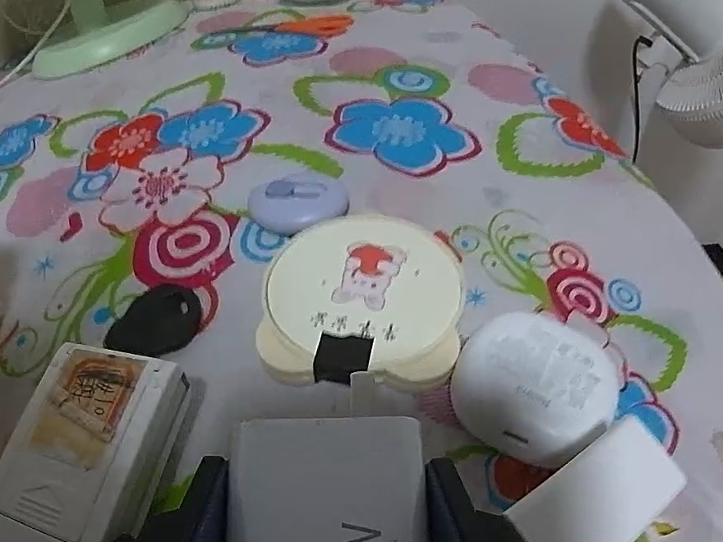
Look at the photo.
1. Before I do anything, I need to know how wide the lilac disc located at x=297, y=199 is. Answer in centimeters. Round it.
Around 4 cm
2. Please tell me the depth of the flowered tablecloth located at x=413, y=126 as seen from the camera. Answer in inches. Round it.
Around 10 in
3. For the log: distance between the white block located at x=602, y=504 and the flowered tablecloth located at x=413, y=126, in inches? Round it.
Around 9 in
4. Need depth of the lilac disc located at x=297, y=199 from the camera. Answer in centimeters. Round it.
Around 21 cm
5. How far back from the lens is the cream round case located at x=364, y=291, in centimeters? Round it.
Around 18 cm
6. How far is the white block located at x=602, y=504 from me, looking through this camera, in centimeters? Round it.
Around 10 cm
